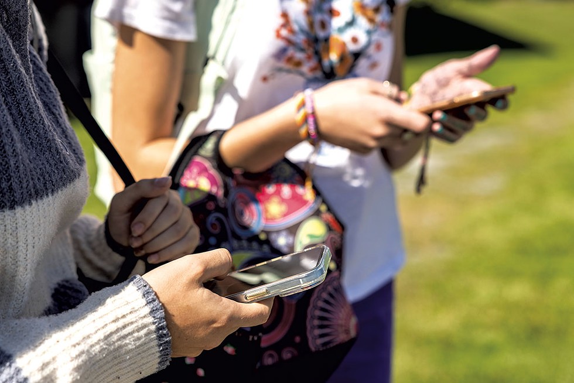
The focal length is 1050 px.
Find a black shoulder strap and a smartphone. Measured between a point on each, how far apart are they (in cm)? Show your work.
Black shoulder strap: pixel (101, 142), depth ≈ 104.7 cm
Smartphone: pixel (276, 276), depth ≈ 110.6 cm
Offset in the image plane ≈ 22.2 cm
Depth offset = 110.6 - 104.7 = 5.9 cm
Total distance = √(offset in the image plane² + depth offset²) = √(22.2² + 5.9²) = 23.0 cm
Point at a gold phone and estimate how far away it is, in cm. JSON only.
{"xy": [468, 99], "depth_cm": 125.2}
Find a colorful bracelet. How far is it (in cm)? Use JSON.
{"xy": [311, 118], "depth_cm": 123.3}
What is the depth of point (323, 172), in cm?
134.5
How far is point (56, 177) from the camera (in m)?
0.93
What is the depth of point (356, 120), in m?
1.23
